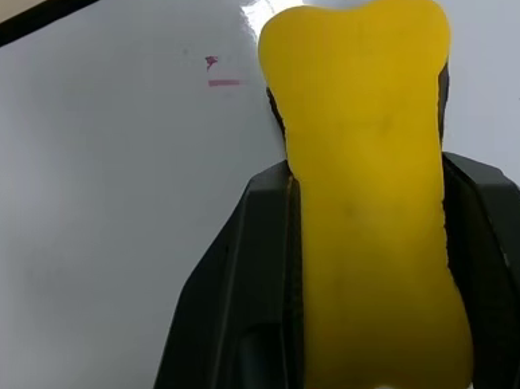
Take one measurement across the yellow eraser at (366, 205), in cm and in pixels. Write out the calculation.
Real size ≈ 6.2 cm
Endpoints: (352, 8), (379, 388)
Size in pixels = √((379 − 352)² + (388 − 8)²) = 381 px
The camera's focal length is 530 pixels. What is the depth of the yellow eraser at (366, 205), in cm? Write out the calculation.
Depth = focal length × real size ÷ size in pixels = 530 × 6.2 ÷ 381 = 8.6 cm
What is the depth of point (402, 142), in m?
0.087
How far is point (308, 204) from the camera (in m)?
0.084
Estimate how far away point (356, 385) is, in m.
0.077
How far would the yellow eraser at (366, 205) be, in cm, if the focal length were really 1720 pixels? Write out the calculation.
Depth = focal length × real size ÷ size in pixels = 1720 × 6.2 ÷ 381 = 28.0 cm
